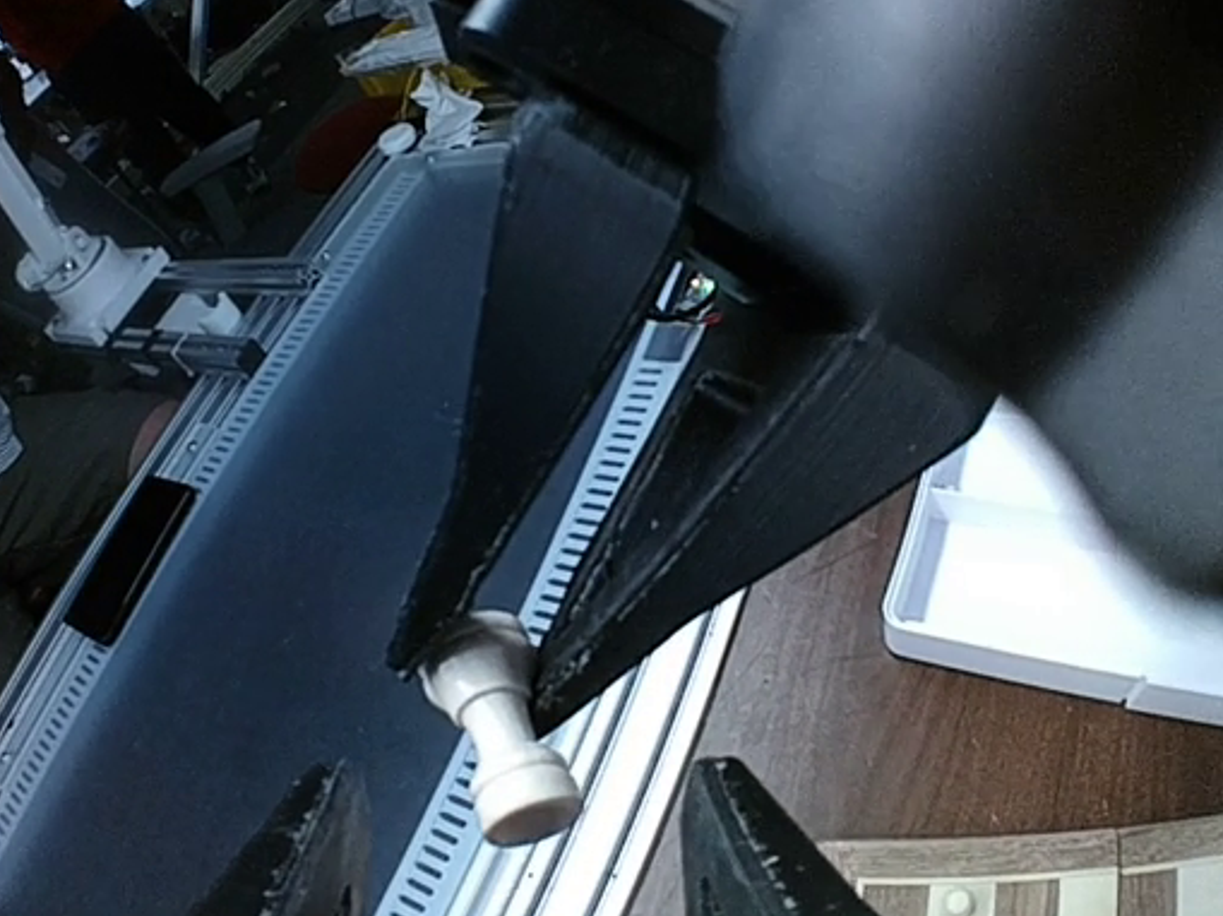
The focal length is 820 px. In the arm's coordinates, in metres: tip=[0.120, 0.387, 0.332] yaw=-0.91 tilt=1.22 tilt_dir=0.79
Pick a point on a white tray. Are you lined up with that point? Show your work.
White tray: pixel (1012, 585)
Where the gripper would land if lowered straight down: (527, 801)
Error right in the picture ≈ 0.157 m
Error up in the picture ≈ 0.145 m
Picture right, in the arm's axes = (cos(yaw), sin(yaw)) = (cos(-0.91), sin(-0.91)) = (0.614, -0.790)
Picture up, in the arm's axes = (-sin(yaw), cos(yaw)) = (0.790, 0.614)
Move = error right * picture right + error up * picture up = 0.157 * (0.614, -0.790) + 0.145 * (0.790, 0.614) = (0.211, -0.035) m
New position = tip + move = (0.120, 0.387) + (0.211, -0.035) = (0.331, 0.352) m
Length of the move = sqrt(0.211^2 + (-0.035)^2) = 0.214 m
Lined up (within 0.02 m)? 0.214 >= 0.02, so no
